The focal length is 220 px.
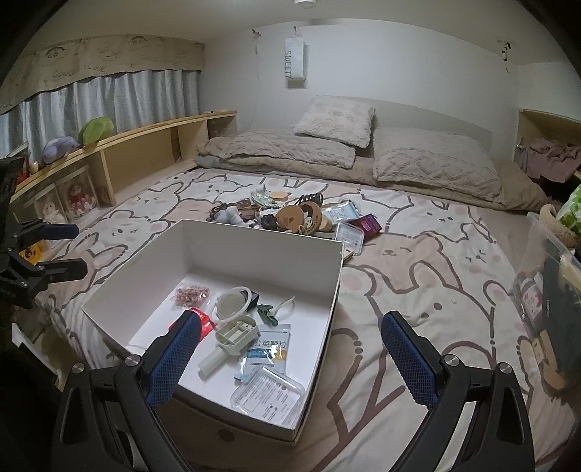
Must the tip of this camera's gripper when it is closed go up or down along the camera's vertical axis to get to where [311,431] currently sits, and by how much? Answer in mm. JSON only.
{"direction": "down", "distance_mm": 177}

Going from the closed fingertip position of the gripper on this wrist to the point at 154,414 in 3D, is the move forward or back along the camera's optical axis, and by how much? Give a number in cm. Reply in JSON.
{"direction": "back", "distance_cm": 8.5}

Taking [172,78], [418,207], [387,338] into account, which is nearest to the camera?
[387,338]

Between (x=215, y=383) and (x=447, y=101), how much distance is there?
161.0cm

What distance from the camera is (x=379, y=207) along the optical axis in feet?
2.35

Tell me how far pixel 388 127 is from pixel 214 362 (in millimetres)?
1311

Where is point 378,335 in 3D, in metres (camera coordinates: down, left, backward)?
(0.135, -0.135, -0.318)

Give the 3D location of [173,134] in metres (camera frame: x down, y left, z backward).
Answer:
(-0.744, 0.766, -1.163)

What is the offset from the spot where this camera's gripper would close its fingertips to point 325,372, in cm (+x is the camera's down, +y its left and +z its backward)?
(13.0, -4.4, -14.2)

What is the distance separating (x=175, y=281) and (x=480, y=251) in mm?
790

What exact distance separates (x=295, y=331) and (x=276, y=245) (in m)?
0.14

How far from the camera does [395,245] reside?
1.769ft

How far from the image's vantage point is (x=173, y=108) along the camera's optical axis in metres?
1.12

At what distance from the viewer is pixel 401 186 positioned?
0.88 meters

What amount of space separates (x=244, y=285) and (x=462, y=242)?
2.000 feet

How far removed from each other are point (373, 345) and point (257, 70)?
162.4cm

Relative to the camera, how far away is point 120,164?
85.1 centimetres

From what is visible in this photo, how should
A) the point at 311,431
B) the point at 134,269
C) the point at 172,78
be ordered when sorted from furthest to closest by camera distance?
the point at 172,78 > the point at 134,269 > the point at 311,431

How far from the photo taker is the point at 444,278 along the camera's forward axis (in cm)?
41.8

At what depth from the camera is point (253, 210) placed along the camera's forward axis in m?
0.66

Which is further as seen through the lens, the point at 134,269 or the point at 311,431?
the point at 134,269

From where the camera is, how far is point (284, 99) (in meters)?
1.22

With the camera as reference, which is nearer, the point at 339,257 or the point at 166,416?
the point at 166,416

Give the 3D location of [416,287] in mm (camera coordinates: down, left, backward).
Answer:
(77, -254, -405)

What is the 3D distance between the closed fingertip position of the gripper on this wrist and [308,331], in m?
0.22

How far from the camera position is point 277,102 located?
1.24m

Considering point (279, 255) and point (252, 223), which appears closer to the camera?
point (279, 255)
